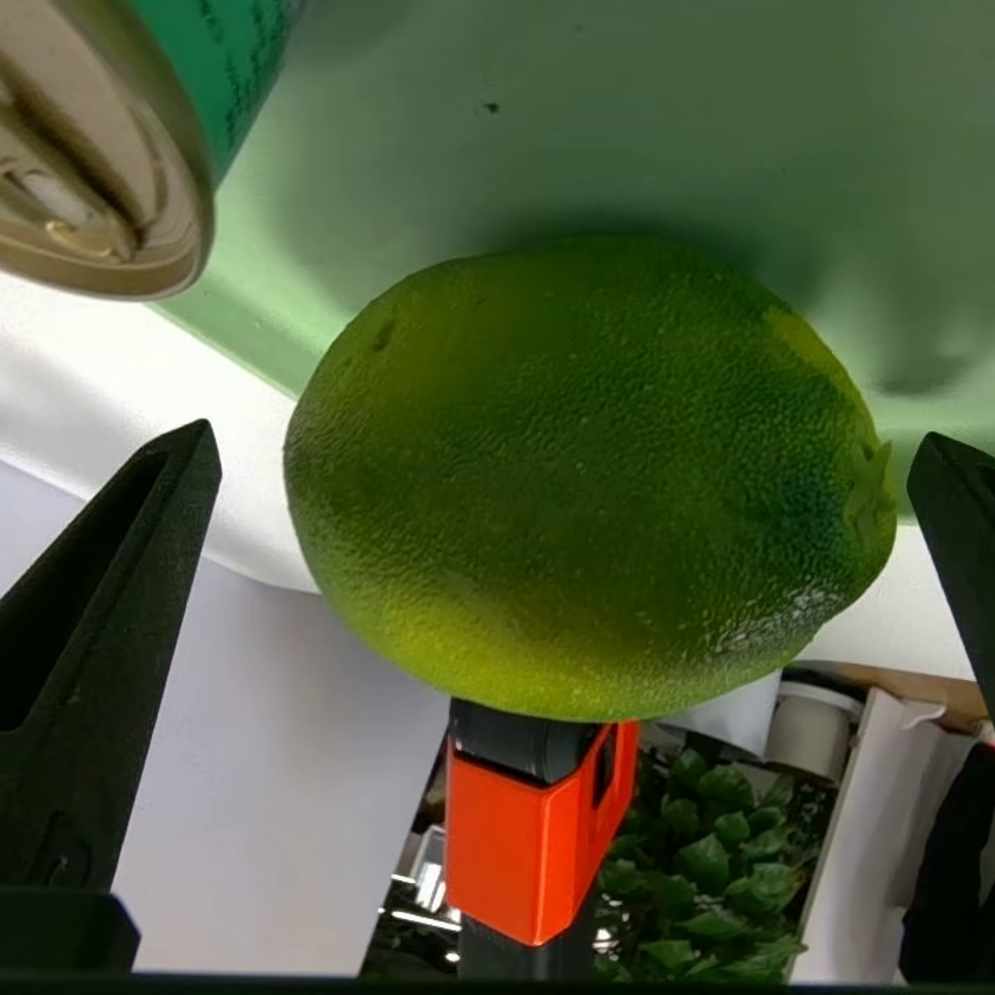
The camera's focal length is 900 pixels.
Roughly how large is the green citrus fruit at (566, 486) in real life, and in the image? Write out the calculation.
Physical size ≈ 6.9 cm
Opposite edges: (298, 535), (875, 430)
Size in pixels = sqrt((875 - 298)^2 + (535 - 430)^2) = 586 px
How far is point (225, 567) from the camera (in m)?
0.62
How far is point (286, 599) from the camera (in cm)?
65.7
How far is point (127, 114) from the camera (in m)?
0.07
